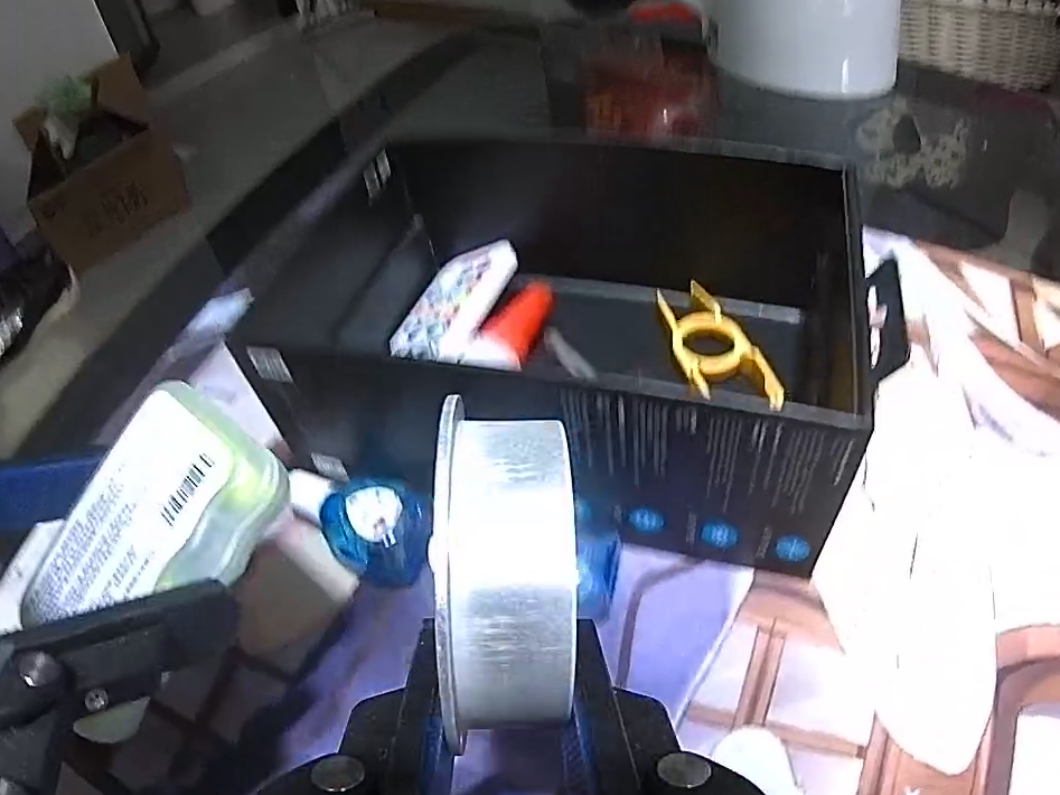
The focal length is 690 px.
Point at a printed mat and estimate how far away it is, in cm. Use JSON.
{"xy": [1009, 546], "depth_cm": 17.8}
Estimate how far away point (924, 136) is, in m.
0.329
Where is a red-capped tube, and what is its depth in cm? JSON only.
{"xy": [517, 323], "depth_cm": 24.4}
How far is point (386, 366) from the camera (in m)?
0.168
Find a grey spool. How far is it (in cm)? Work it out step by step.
Pixel: (505, 571)
Opposite edges: (434, 575), (577, 568)
Size in the image = √((577 - 434)² + (575 - 568)²) = 143 px
Real size ≈ 2.0 cm
Distance from the camera = focal length · real size / size in the image = 690 · 2.0 / 143 = 9.7 cm
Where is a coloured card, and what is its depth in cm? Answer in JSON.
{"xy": [457, 301], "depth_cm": 25.1}
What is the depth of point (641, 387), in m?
0.147
